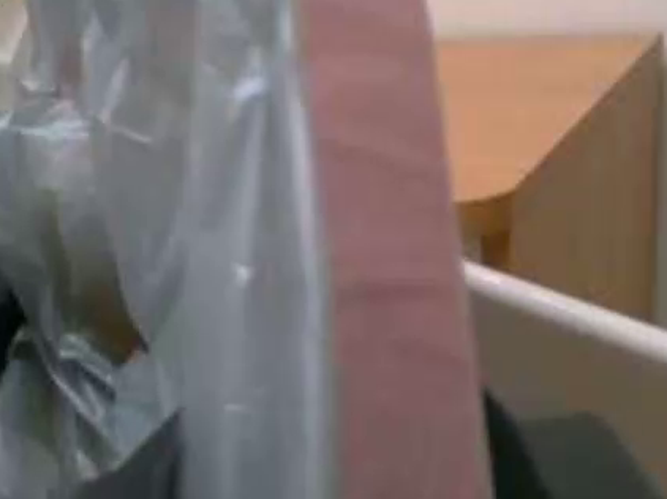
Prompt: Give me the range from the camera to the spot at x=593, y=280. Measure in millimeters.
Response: 458 mm.

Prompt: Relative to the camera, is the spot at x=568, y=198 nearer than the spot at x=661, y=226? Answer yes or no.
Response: Yes.

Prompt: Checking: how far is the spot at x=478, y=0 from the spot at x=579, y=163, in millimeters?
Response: 266 mm.

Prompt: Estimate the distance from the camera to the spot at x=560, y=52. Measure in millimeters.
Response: 561 mm.

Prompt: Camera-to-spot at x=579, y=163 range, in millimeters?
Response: 410 mm.

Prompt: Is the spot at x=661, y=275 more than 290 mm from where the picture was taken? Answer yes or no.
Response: Yes.

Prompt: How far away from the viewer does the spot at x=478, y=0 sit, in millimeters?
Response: 648 mm.

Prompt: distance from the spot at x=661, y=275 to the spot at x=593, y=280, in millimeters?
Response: 195 mm.

